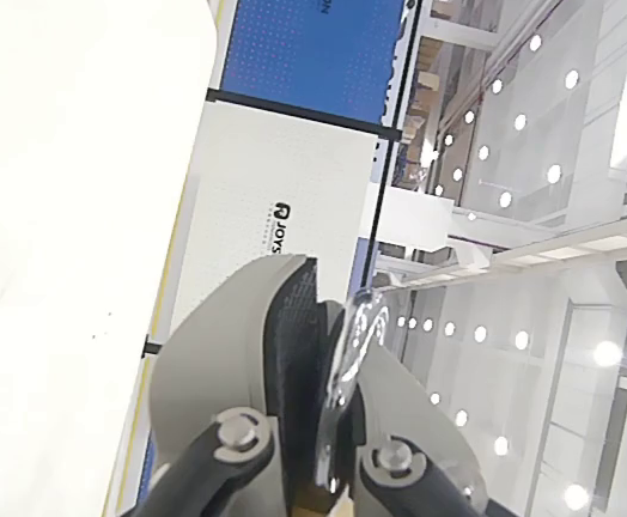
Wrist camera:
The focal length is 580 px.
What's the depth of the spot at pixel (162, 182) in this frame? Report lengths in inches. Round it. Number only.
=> 23
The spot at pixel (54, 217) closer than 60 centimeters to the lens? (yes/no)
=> Yes
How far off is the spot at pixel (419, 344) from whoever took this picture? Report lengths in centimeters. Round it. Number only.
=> 1016
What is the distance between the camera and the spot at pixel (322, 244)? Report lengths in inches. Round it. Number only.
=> 128
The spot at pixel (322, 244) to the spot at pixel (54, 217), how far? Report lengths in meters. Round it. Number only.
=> 2.91
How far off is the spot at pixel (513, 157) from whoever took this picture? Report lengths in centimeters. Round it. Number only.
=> 924
